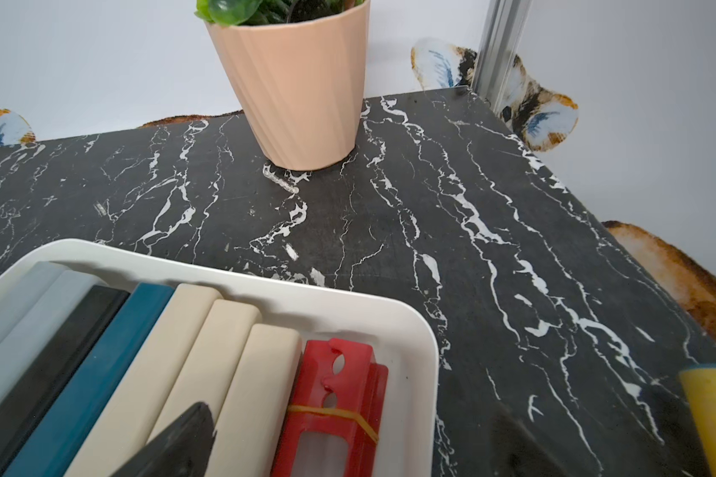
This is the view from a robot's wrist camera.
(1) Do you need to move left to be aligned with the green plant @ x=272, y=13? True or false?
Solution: true
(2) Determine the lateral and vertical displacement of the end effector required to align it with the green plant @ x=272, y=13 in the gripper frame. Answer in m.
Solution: Shift 0.062 metres to the left and 0.140 metres up.
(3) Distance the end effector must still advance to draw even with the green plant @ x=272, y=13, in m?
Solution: That'd be 0.197 metres.
